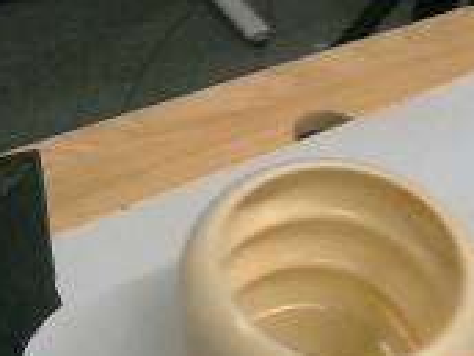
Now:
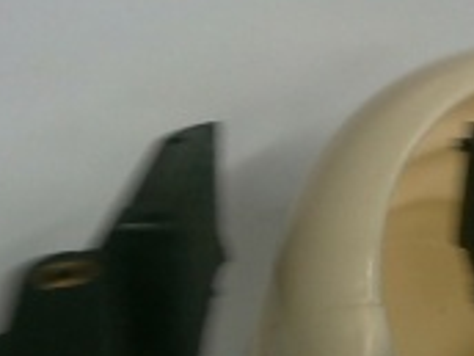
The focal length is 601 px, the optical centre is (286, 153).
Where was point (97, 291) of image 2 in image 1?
on the gripper
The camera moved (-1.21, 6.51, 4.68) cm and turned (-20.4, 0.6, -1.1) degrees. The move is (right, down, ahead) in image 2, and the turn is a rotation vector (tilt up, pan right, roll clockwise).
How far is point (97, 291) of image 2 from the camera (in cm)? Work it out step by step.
Same point in image 1: it moves with the camera, so can't triangulate
Depth by eye ~ 6.7 cm
